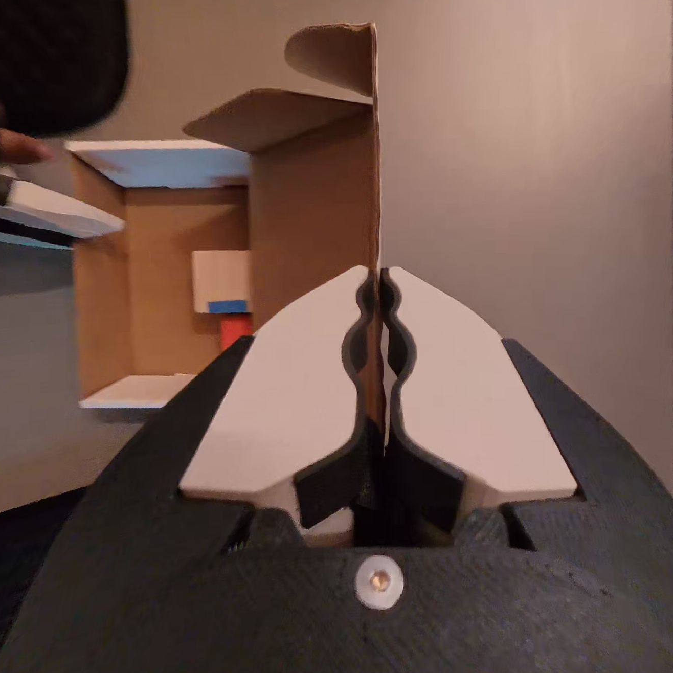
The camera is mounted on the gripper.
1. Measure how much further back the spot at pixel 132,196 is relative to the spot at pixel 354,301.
approximately 18.3 cm
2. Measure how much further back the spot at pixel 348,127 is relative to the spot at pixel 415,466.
approximately 9.5 cm
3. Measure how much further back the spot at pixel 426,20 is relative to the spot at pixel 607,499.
approximately 20.1 cm
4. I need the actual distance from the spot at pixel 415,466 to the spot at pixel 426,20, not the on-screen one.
approximately 31.4 cm
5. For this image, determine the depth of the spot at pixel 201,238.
approximately 28.9 cm
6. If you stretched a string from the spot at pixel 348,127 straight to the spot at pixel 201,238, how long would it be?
approximately 15.7 cm
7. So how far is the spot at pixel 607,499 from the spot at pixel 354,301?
approximately 6.8 cm
